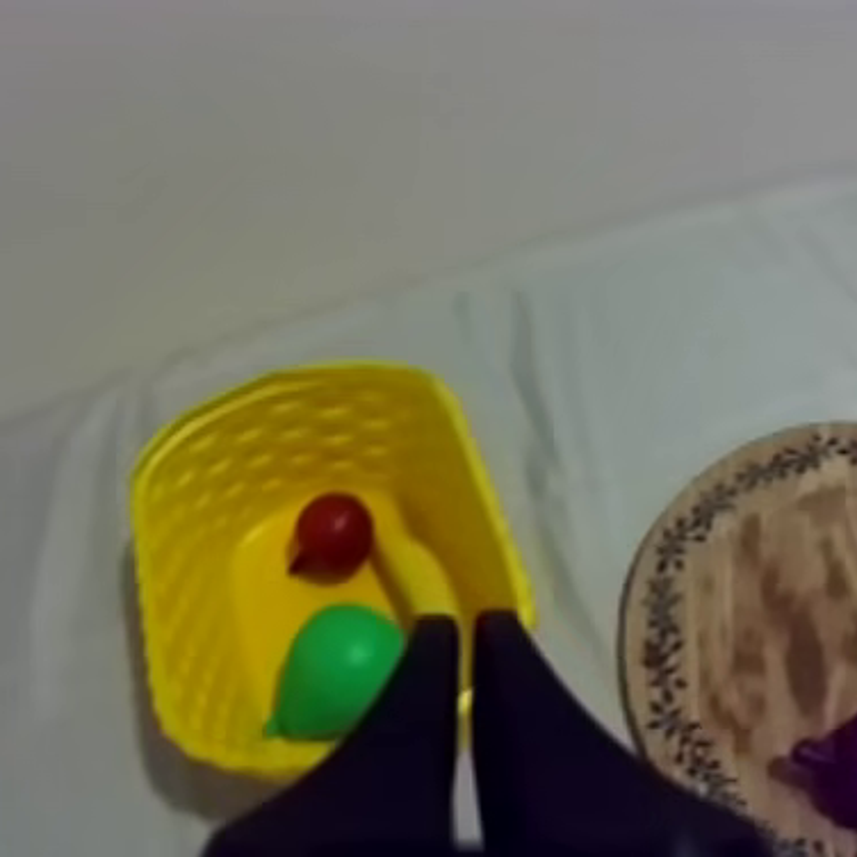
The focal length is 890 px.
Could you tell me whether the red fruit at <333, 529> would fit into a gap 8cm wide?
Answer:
yep
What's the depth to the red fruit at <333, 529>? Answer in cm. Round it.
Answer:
Estimated at 53cm.
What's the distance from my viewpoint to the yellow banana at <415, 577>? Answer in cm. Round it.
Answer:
About 53cm from the camera.
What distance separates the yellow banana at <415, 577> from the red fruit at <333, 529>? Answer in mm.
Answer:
I'd say 57mm.
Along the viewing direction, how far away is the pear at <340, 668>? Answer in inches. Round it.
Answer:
The pear at <340, 668> sits about 18in away.
